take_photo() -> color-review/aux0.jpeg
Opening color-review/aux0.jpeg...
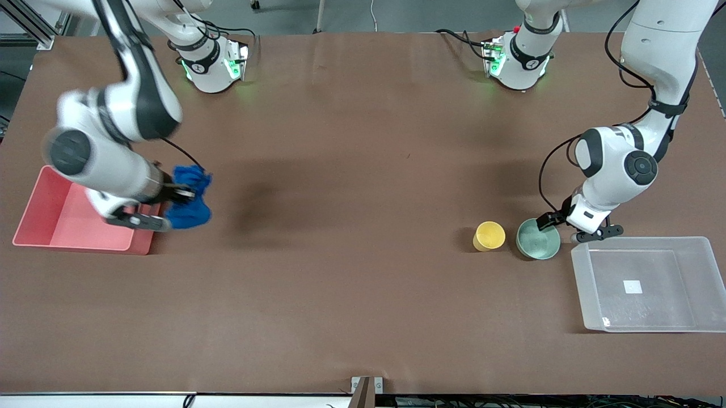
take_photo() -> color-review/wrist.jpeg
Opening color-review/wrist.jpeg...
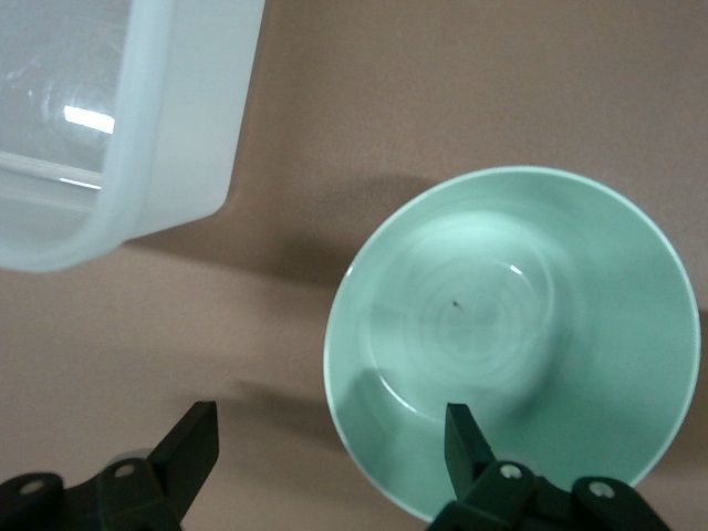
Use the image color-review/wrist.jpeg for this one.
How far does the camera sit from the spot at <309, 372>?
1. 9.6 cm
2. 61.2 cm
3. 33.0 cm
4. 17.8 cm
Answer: 4. 17.8 cm
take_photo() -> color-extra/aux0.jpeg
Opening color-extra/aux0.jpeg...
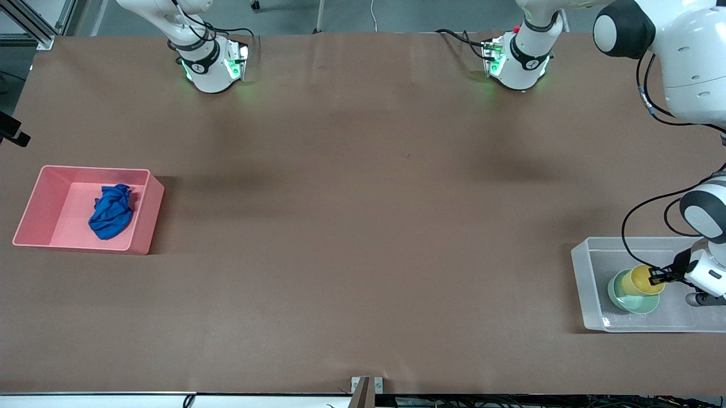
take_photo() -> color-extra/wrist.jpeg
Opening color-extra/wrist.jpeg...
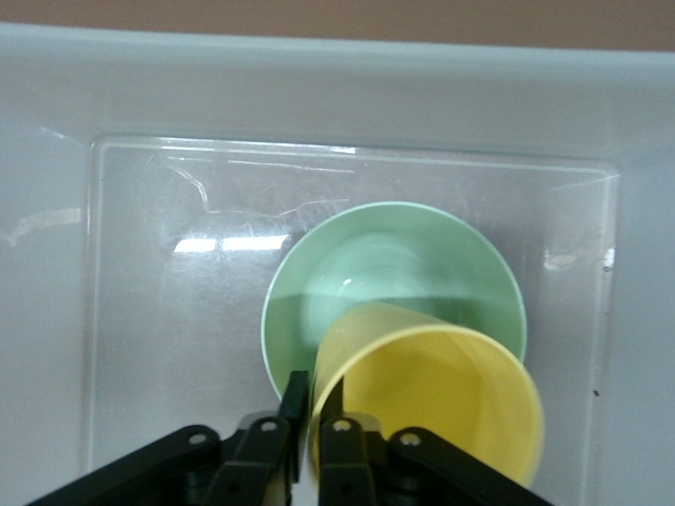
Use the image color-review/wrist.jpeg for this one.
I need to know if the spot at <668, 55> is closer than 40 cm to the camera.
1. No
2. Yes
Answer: 2. Yes
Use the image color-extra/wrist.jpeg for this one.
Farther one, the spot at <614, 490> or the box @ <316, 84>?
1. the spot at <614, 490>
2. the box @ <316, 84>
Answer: 1. the spot at <614, 490>
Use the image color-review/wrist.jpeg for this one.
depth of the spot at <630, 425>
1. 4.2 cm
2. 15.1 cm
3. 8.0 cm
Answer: 2. 15.1 cm
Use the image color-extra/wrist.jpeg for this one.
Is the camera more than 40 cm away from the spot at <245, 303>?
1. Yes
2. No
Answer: 2. No
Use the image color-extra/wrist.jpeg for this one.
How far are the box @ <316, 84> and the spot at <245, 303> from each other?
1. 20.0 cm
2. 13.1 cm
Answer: 2. 13.1 cm
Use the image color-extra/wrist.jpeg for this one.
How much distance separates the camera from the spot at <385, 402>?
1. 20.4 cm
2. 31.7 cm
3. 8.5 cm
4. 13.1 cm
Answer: 1. 20.4 cm
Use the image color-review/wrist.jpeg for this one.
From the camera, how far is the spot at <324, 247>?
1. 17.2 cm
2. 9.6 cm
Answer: 1. 17.2 cm
